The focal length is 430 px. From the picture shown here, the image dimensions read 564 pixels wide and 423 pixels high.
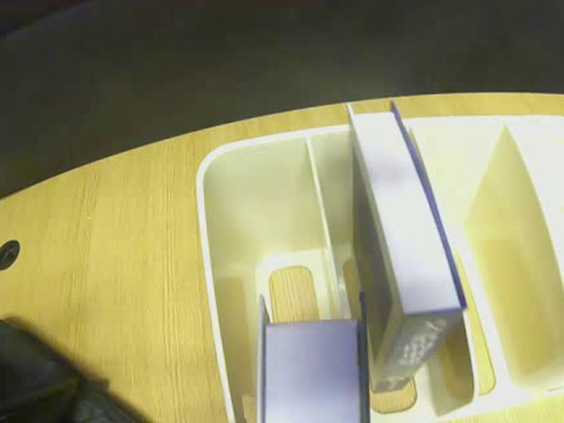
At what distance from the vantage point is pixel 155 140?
2.027ft

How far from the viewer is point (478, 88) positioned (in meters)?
0.57

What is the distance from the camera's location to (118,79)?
0.47 meters

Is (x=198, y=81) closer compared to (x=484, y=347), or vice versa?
(x=484, y=347)

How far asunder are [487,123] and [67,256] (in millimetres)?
530

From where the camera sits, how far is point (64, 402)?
0.33 m

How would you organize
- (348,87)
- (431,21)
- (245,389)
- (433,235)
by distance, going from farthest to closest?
(348,87), (431,21), (245,389), (433,235)

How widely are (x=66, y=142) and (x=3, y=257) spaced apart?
22.7cm

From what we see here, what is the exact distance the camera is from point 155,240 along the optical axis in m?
0.51

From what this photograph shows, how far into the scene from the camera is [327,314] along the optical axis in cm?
40.2

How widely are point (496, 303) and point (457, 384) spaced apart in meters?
0.14

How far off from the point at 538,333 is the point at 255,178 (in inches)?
10.79

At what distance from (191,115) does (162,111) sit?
4.2 centimetres

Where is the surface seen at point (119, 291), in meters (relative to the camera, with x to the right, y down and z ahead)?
(-0.197, 0.100, 0.474)

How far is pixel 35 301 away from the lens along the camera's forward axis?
0.49 metres

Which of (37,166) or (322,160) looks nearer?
(322,160)

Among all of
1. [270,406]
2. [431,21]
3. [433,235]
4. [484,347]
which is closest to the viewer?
[270,406]

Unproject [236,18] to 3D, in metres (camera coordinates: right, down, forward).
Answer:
(-0.051, -0.249, 0.420)

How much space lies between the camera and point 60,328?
460 mm

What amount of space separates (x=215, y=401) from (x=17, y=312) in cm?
33.9

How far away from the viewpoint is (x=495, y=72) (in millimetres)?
528

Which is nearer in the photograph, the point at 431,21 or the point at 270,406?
the point at 270,406

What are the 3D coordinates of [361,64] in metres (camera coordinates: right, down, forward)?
(0.098, -0.225, 0.516)
